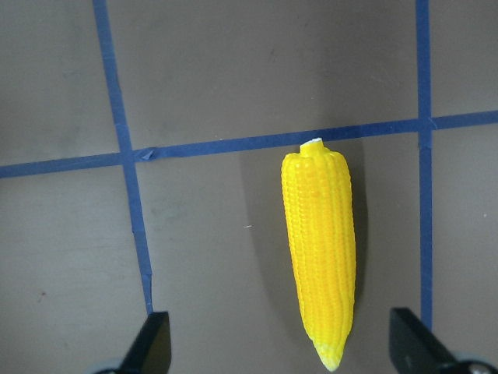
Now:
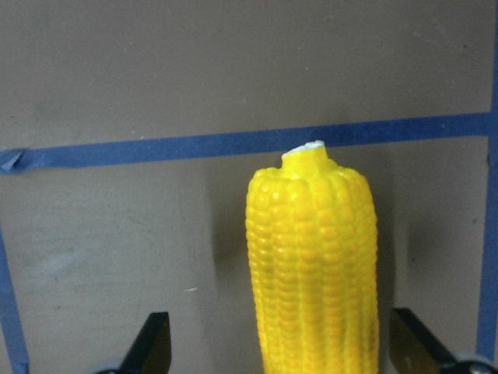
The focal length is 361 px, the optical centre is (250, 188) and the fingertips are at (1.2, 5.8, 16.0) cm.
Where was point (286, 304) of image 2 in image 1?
[304, 219]
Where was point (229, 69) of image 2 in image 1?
[269, 100]
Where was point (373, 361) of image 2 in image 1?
[351, 249]
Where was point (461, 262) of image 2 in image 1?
[407, 205]
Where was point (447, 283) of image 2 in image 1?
[399, 218]
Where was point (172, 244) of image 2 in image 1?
[236, 200]
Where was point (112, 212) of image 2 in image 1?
[203, 182]
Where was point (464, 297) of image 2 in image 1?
[410, 227]
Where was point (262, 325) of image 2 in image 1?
[291, 235]
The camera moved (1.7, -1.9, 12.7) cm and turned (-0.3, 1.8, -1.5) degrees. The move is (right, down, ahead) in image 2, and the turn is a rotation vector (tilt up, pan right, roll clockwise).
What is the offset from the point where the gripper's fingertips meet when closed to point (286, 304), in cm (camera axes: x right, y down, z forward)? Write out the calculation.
In image 1: (304, 219)
Lens distortion: small
Without the rotation = (304, 219) rotated by (0.3, -1.8, 1.5) degrees = (292, 218)
Shift in y = 218 - 304 = -86 px
Pixels from centre = 218 - 188 = 30 px
Depth = (focal length × move down - pixels from centre × move ahead) / shift = (361 × (-1.9) - 30 × 12.7) / (-86) = (-685.9 - 381) / (-86) = -1066.9 / (-86) = 12.4 cm
Right of the camera = (x - centre x) × depth / focal length = (286 - 250) × 12.4 / 361 = 1.2 cm
Down from the camera = (y - centre y) × depth / focal length = (304 - 188) × 12.4 / 361 = 4.0 cm
From the fingertips = (right, down, depth) - fingertips = (1.2, 4.0, 12.4) - (1.2, 5.8, 16.0) = (0.0, -1.8, -3.6) cm
If I closed now, would that point be between the fingertips? no
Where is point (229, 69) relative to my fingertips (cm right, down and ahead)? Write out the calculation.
In image 1: (269, 100)
Lens distortion: small
Without the rotation = (269, 100) rotated by (0.3, -1.8, 1.5) degrees = (260, 98)
Shift in x = 260 - 229 = 31 px
Pixels from centre = 260 - 250 = 10 px
Depth = (focal length × move right - pixels from centre × move ahead) / shift = (361 × 1.7 - 10 × 12.7) / 31 = (613.7 - 127) / 31 = 486.7 / 31 = 15.7 cm
Right of the camera = (x - centre x) × depth / focal length = (229 - 250) × 15.7 / 361 = -0.9 cm
Down from the camera = (y - centre y) × depth / focal length = (69 - 188) × 15.7 / 361 = -5.2 cm
From the fingertips = (right, down, depth) - fingertips = (-0.9, -5.2, 15.7) - (1.2, 5.8, 16.0) = (-2.1, -11.0, -0.3) cm
If I closed now, would that point be between the fingertips? no
